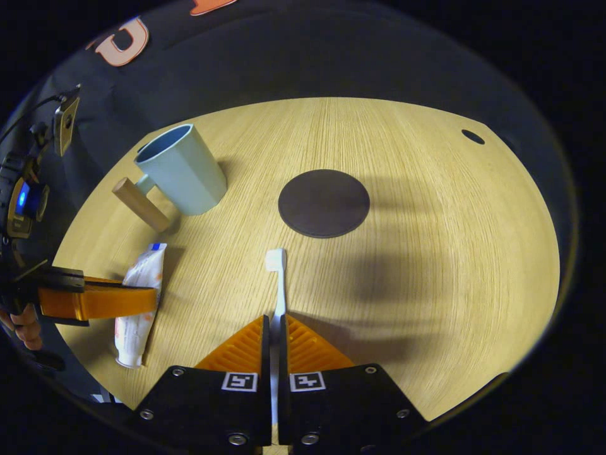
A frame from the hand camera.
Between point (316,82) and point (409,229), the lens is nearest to point (409,229).
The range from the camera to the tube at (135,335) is 128 millimetres.
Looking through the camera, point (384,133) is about 301 millimetres away.
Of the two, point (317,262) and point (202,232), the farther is point (202,232).
